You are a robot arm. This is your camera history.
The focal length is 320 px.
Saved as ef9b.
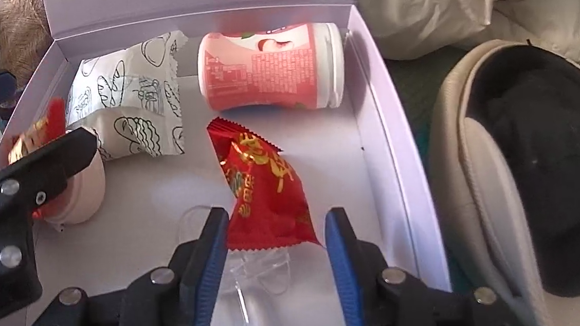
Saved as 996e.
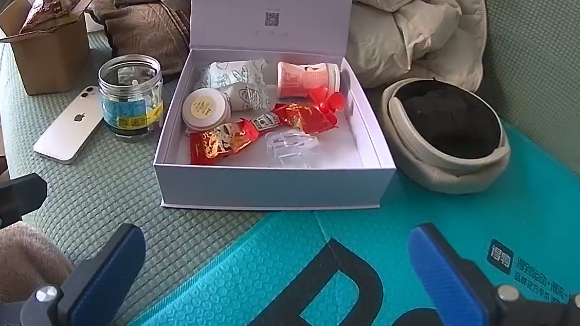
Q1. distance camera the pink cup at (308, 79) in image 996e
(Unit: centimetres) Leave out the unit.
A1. 41.1

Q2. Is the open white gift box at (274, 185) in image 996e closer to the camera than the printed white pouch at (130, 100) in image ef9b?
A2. no

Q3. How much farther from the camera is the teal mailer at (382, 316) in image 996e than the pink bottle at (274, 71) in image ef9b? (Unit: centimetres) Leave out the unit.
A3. 5.7

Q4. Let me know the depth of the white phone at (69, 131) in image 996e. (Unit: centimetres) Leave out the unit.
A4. 33.9

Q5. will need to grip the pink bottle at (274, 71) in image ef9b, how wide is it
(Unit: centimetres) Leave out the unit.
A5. 4.3

